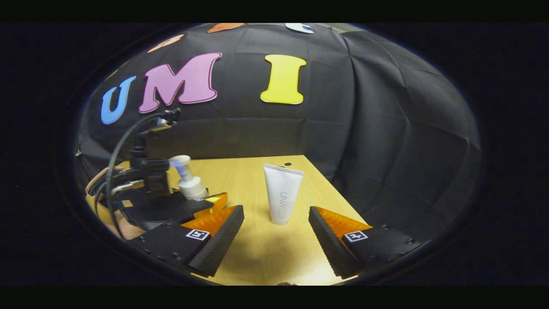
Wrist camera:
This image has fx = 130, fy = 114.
The spot at (300,148) and the spot at (220,81): which is further from the camera? Answer in a sentence. Answer: Depth comparison of the spot at (300,148) and the spot at (220,81): the farther is the spot at (300,148).
Would you say the spot at (200,198) or the light wooden table at pixel (257,253) is farther from the camera? Answer in a sentence. Write "unknown" for anything that's not in the picture. Answer: Comparing how far the spot at (200,198) and the light wooden table at pixel (257,253) are from the camera, the farther is the spot at (200,198).
Compute the depth of the spot at (309,250) in camera coordinates. Roughly is fine. Answer in a sentence. Answer: From the lens, the spot at (309,250) is about 17 cm away.
